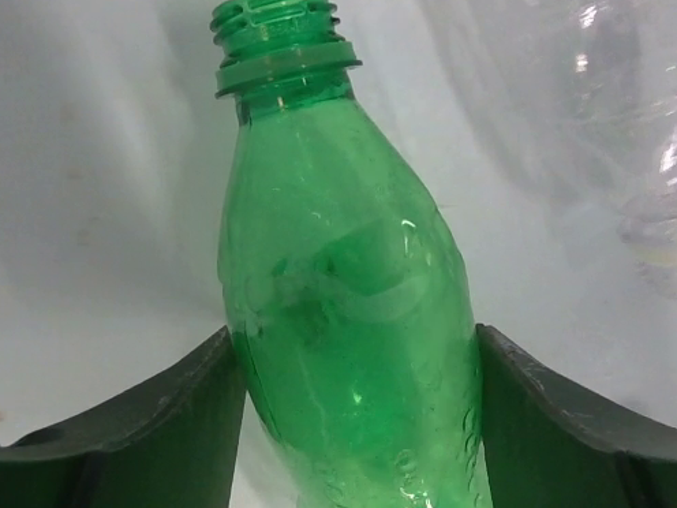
<question>Camera distance of the surface at <176, 8>? Reply in plain English.</question>
<answer>It's roughly 13.7 centimetres from the lens.</answer>
<question>depth of the surface at <527, 6>
Reply in plain English.</question>
<answer>It's roughly 15.8 centimetres from the lens.</answer>
<question>Please tell me the depth of the surface at <513, 38> as seen from the camera. Reply in plain English.</question>
<answer>The surface at <513, 38> sits about 15.9 centimetres away.</answer>
<question>Find the difference in distance from the camera, the surface at <550, 90> versus the surface at <291, 26>. Reply in plain English.</question>
<answer>The surface at <550, 90> is farther by 5.6 centimetres.</answer>
<question>Please give distance of the surface at <527, 6> from the surface at <100, 45>. Reply in plain English.</question>
<answer>Estimated: 11.8 centimetres.</answer>
